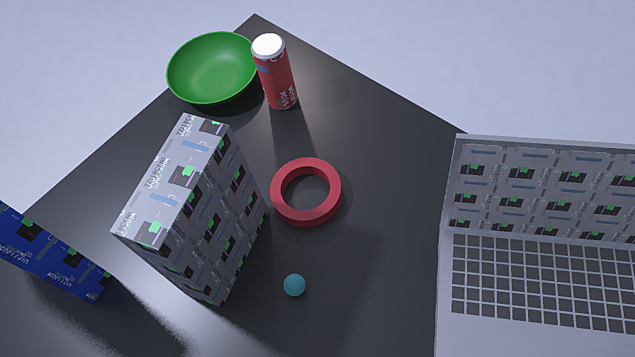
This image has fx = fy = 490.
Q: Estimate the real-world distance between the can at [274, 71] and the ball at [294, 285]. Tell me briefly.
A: I get 32.6 centimeters.
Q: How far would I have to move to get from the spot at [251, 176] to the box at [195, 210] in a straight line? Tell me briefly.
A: Estimated: 13.3 centimeters.
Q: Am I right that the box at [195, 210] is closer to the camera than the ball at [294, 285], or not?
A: yep
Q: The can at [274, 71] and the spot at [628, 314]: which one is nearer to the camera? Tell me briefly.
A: the spot at [628, 314]
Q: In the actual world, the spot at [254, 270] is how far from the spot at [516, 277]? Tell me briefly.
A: Roughly 36.0 centimeters.
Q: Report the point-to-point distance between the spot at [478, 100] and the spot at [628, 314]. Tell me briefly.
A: I get 121.4 centimeters.
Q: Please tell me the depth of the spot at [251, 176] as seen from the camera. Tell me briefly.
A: I'd estimate 66.5 centimeters.
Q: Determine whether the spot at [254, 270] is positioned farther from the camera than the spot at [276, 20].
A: nope
